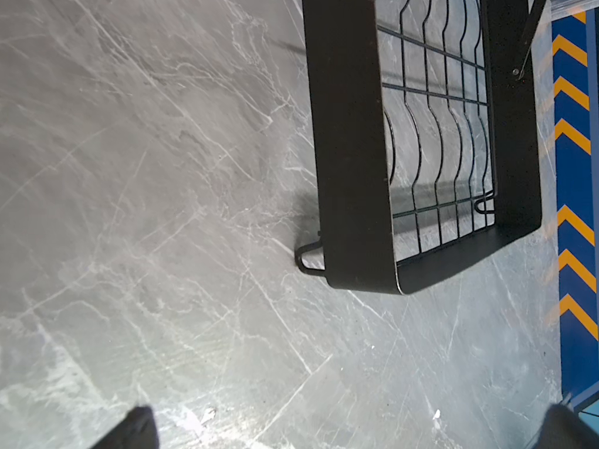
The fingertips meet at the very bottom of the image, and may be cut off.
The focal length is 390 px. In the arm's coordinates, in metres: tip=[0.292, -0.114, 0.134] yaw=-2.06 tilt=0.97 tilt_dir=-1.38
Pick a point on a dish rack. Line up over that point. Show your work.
Dish rack: at (352, 133)
Where the gripper would land: (135, 344)
Error right in the picture ≈ 0.079 m
Error up in the picture ≈ 0.094 m
Picture right, in the arm's axes = (cos(yaw), sin(yaw)) = (cos(-2.06), sin(-2.06)) = (-0.470, -0.883)
Picture up, in the arm's axes = (-sin(yaw), cos(yaw)) = (0.883, -0.470)
Move = error right × picture right + error up × picture up = 0.079 × (-0.470, -0.883) + 0.094 × (0.883, -0.470) = (0.046, -0.114) m
New position = tip + move = (0.292, -0.114) + (0.046, -0.114) = (0.338, -0.228) m
Length of the move = √(0.046² + (-0.114)²) = 0.123 m
Lined up before the move (within 0.02 m)? 0.123 ≥ 0.02, so no
